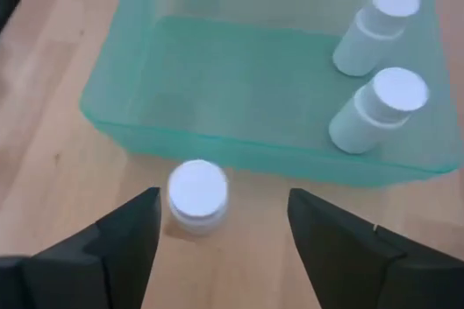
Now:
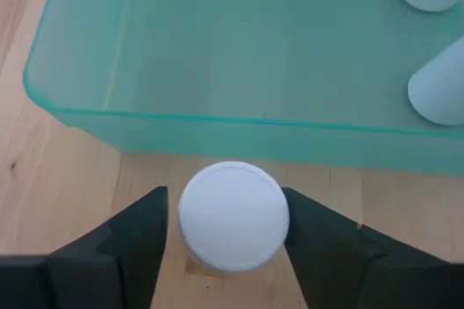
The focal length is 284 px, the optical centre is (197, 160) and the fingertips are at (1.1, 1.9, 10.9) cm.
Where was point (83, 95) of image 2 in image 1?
[112, 112]
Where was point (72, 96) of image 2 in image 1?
[105, 112]
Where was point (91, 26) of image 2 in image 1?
[122, 69]
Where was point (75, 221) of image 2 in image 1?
[92, 202]
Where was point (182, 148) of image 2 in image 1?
[171, 152]
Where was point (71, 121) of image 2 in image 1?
[103, 129]
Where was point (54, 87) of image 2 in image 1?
[96, 107]
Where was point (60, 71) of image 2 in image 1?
[101, 97]
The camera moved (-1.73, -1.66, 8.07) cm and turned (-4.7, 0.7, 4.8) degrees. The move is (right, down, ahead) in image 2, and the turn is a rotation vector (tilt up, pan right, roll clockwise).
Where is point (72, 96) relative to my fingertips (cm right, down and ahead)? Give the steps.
Match in image 1: (105, 112)
Lens distortion: small
Without the rotation = (105, 112) rotated by (4.7, -0.7, -4.8) degrees = (95, 96)
Parallax in x = 95 - 72 = 23 px
Pixels from centre = 95 - 197 = -102 px
Depth = (focal length * move right - pixels from centre * move ahead) / parallax = (284 * (-1.73) - (-102) * 8.07) / 23 = (-491.32 - (-823.14)) / 23 = 331.82 / 23 = 14.4 cm
Right of the camera = (x - centre x) * depth / focal length = (72 - 197) * 14.4 / 284 = -6.3 cm
Down from the camera = (y - centre y) * depth / focal length = (96 - 160) * 14.4 / 284 = -3.2 cm
From the fingertips = (right, down, depth) - fingertips = (-6.3, -3.2, 14.4) - (1.1, 1.9, 10.9) = (-7.4, -5.1, 3.5) cm
Is that point where the fingertips would close? no
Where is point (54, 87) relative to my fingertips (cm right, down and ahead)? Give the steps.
Match in image 1: (96, 107)
Lens distortion: small
Without the rotation = (96, 107) rotated by (4.7, -0.7, -4.8) degrees = (85, 91)
Parallax in x = 85 - 54 = 31 px
Pixels from centre = 85 - 197 = -112 px
Depth = (focal length * move right - pixels from centre * move ahead) / parallax = (284 * (-1.73) - (-112) * 8.07) / 31 = (-491.32 - (-903.84)) / 31 = 412.52 / 31 = 13.3 cm
Right of the camera = (x - centre x) * depth / focal length = (54 - 197) * 13.3 / 284 = -6.7 cm
Down from the camera = (y - centre y) * depth / focal length = (87 - 160) * 13.3 / 284 = -3.4 cm
From the fingertips = (right, down, depth) - fingertips = (-6.7, -3.4, 13.3) - (1.1, 1.9, 10.9) = (-7.8, -5.3, 2.4) cm
Is that point where the fingertips would close? no
